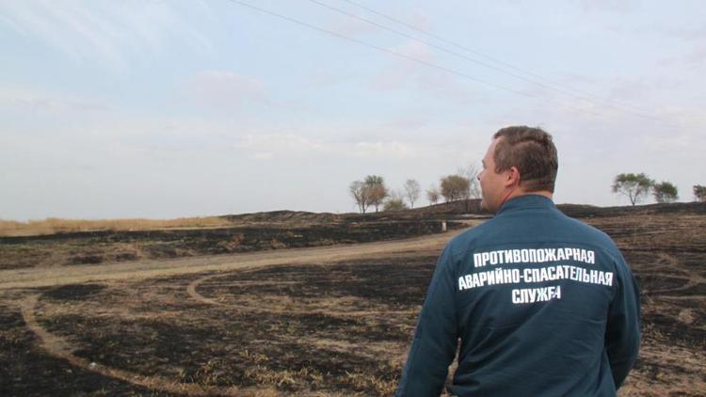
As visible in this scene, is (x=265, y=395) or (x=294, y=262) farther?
(x=294, y=262)

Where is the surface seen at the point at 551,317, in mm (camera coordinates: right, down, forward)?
(735, 442, 1921)

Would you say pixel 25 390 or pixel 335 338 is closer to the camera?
pixel 25 390

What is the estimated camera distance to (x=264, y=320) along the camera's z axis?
31.0 feet

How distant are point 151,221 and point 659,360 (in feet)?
138

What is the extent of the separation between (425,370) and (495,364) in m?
0.27

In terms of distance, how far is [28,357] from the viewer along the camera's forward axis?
7.16 meters

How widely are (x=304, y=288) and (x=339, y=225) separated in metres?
26.5

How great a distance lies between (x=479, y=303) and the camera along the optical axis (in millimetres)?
1952

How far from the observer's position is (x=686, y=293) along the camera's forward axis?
11.5m

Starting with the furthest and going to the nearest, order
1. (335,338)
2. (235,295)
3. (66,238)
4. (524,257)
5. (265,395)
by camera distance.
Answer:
(66,238), (235,295), (335,338), (265,395), (524,257)

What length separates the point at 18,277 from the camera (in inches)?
663

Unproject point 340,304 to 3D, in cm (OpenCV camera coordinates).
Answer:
(-27, 224, 1095)

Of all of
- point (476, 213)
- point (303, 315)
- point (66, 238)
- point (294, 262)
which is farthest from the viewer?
point (476, 213)

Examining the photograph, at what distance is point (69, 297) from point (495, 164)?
12669mm

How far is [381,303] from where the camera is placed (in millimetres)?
11000

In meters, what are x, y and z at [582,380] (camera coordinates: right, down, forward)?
(0.86, 0.68, 1.93)

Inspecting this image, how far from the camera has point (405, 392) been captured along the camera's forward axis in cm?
206

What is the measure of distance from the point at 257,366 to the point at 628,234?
2619 cm

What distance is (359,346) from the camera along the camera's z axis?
7562 millimetres

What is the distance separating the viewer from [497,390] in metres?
1.92

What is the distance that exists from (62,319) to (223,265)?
9.80 metres

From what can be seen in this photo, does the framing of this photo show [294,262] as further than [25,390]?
Yes
